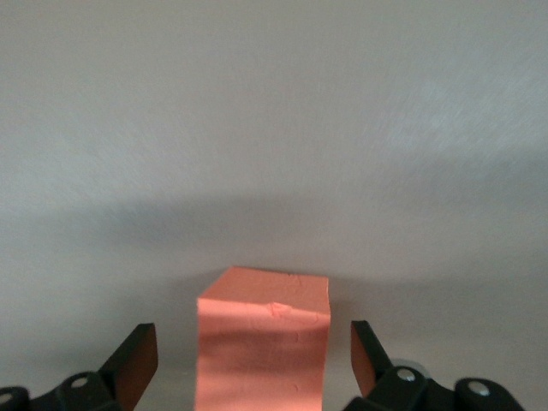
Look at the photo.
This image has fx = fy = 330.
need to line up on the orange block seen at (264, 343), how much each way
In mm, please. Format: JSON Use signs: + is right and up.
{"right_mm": 5, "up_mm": -1}
